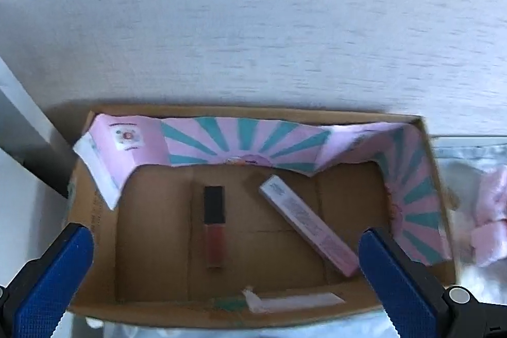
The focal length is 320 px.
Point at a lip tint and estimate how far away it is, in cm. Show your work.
Pixel: (214, 195)
Endpoints: (214, 186), (214, 267)
Span in the image = 267 − 186 = 81 px
Physical span ≈ 8.8 cm
Distance = focal length × physical span / span in the image = 320 × 8.8 / 81 = 34.8 cm
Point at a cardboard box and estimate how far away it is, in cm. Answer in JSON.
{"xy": [148, 276], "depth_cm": 30.9}
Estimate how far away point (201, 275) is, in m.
0.31
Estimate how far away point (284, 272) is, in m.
0.31
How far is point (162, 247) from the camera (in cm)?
32.3
